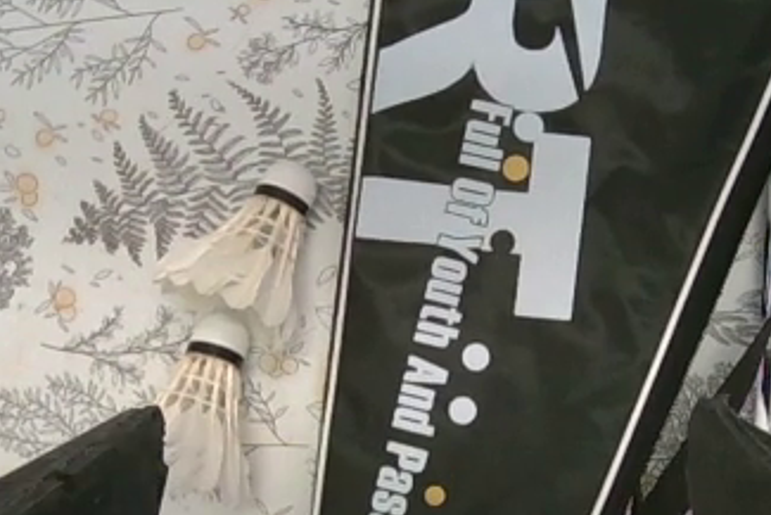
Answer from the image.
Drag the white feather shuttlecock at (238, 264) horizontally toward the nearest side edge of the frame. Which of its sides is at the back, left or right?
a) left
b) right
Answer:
b)
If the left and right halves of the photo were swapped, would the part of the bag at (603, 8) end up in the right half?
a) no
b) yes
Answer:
a)
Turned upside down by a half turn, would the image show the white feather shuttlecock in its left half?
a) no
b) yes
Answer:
a)
